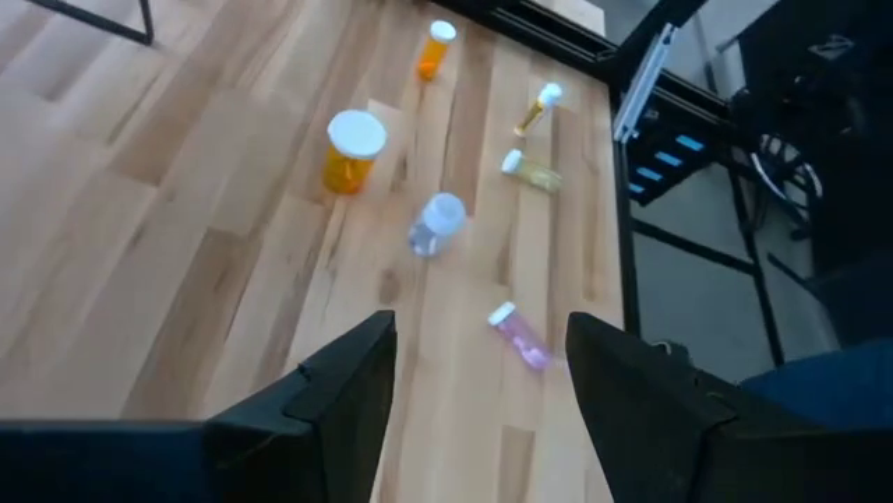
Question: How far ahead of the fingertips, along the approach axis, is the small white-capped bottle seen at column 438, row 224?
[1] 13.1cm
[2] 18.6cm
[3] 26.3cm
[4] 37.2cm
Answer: 3

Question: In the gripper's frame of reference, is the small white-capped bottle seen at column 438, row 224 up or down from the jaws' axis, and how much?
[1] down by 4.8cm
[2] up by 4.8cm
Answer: 1

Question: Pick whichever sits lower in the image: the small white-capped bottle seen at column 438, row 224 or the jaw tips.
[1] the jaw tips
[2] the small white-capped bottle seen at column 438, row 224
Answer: 1

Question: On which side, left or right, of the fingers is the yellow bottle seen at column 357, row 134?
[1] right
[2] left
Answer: 2

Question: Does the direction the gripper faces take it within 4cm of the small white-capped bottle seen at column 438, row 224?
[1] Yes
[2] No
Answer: 2

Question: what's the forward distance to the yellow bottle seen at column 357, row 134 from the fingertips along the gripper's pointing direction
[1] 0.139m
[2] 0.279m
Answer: 2

